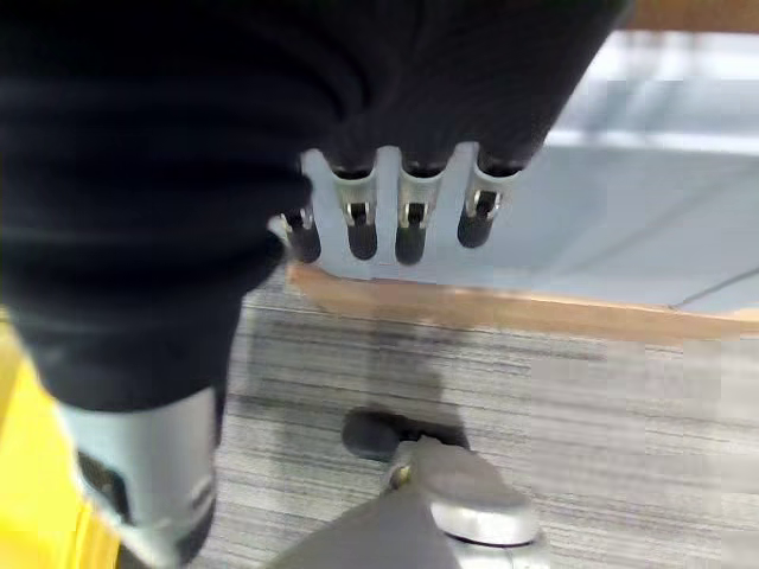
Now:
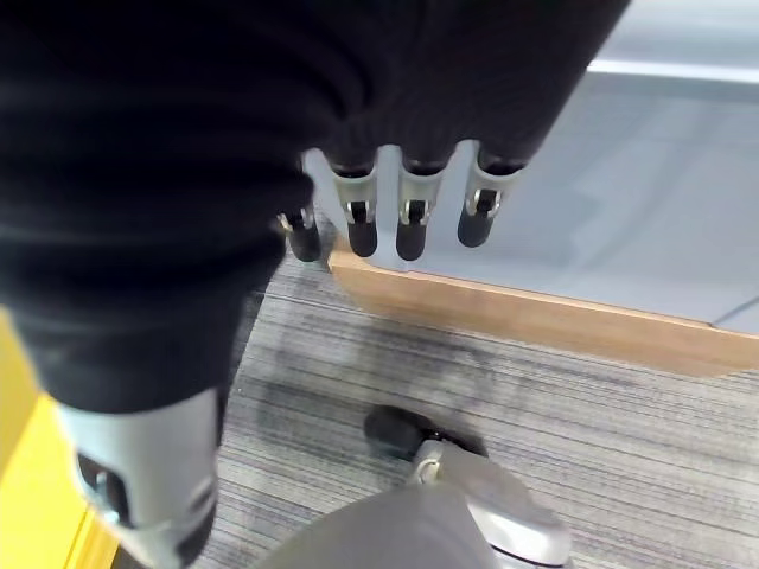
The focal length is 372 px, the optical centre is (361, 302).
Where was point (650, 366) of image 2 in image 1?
[617, 339]
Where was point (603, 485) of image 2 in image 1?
[580, 458]
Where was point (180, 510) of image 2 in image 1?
on the gripper
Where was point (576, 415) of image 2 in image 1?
[550, 393]
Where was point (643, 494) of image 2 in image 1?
[617, 463]
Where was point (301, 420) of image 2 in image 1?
[281, 431]
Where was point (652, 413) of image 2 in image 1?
[621, 383]
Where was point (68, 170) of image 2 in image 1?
on the gripper
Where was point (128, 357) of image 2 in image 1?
on the gripper
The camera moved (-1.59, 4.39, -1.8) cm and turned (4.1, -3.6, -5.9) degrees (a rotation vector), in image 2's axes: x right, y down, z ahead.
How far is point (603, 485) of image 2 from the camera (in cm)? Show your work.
Same point in image 1: (580, 458)
Lens distortion: small
Without the rotation = (580, 458) rotated by (-4.1, 3.6, 5.9) degrees = (601, 522)
Disparity in y = 522 − 485 = 37 px
Pixels from centre = 522 − 302 = 220 px
Depth = (focal length × move down − pixels from centre × move ahead) / disparity = (372 × 4.39 − 220 × (-1.8)) / 37 = (1633.08 − (-396)) / 37 = 2029.08 / 37 = 54.8 cm
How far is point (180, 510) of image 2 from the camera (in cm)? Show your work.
Same point in image 1: it moves with the camera, so can't triangulate
Depth by eye ≈ 6.8 cm
